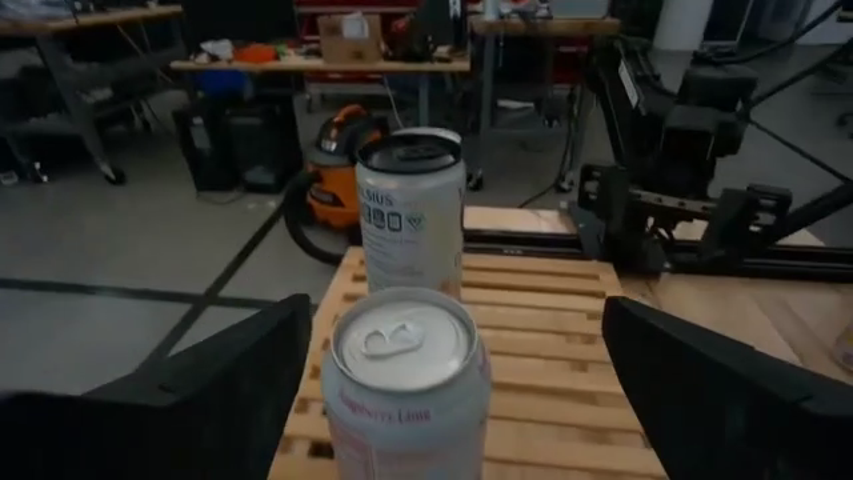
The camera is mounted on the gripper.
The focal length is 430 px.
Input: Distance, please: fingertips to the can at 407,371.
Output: 49 millimetres
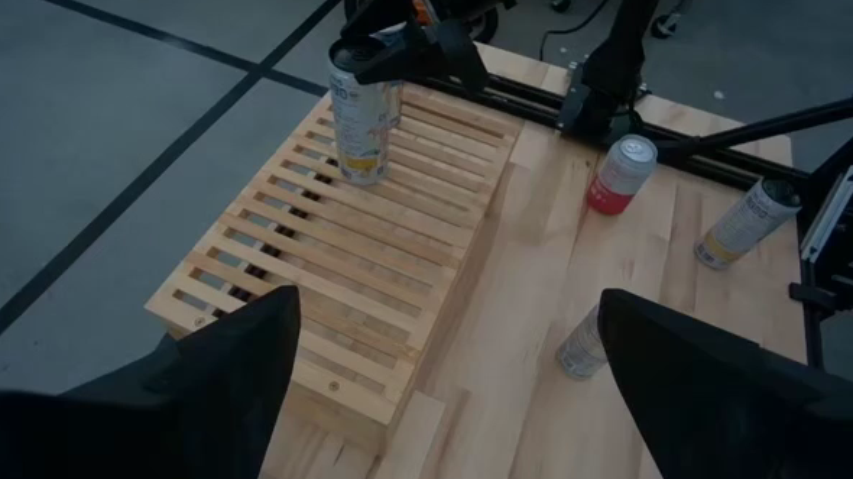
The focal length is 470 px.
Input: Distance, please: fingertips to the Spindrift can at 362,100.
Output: 359 millimetres
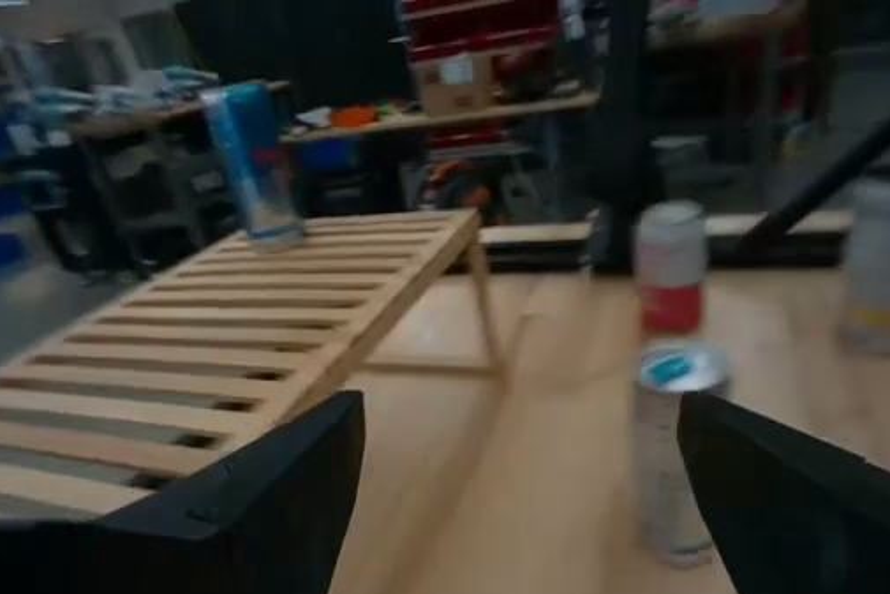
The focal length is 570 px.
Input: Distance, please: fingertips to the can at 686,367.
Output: 228 millimetres
